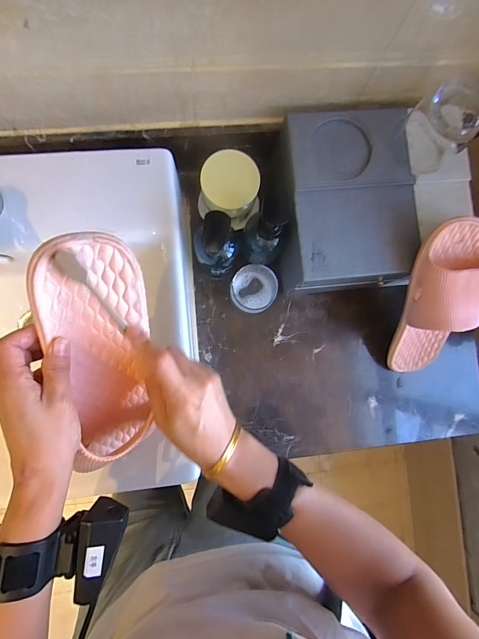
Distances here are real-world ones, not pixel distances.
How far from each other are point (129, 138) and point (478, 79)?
47.1 cm

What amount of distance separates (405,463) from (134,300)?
1.320m

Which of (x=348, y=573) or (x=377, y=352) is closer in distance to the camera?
(x=348, y=573)

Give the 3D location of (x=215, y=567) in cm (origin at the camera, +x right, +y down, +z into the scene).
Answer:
(-2.5, 25.5, 33.0)

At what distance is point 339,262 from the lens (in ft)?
1.454

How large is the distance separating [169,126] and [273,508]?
0.490 m

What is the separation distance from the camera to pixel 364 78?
1.396 feet

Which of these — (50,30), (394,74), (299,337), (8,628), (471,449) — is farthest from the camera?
(471,449)

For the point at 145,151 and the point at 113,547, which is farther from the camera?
the point at 145,151

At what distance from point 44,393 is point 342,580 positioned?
0.951ft

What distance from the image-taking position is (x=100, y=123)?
0.452 metres

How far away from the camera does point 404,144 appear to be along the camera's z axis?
0.458 meters

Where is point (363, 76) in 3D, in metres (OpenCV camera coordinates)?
(0.156, -0.305, 0.422)

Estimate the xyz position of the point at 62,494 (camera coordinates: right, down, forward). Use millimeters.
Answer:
(-133, 132, 244)

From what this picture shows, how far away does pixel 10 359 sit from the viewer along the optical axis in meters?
0.243

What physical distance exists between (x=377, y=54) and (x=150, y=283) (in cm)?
39.1

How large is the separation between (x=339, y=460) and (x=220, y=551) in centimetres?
102.7

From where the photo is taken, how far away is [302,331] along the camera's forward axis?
0.566 metres

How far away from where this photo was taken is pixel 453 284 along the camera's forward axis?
1.357ft

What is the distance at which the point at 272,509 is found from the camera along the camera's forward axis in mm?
274

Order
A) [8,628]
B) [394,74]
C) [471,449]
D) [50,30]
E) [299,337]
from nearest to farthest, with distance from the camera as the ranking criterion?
[8,628], [50,30], [394,74], [299,337], [471,449]

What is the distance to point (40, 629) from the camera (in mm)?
236

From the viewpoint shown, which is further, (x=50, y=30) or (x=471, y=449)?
(x=471, y=449)
